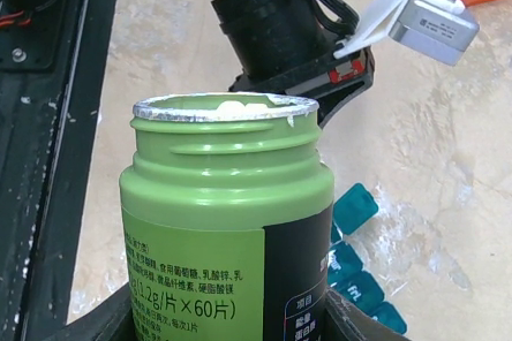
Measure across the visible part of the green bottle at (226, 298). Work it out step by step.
True span ≈ 4.4 cm
Endpoints: (132, 298), (324, 298)
Apparent span = 324 - 132 = 192 px
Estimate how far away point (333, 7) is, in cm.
27.0
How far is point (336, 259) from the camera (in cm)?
36.4
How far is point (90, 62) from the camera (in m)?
0.473
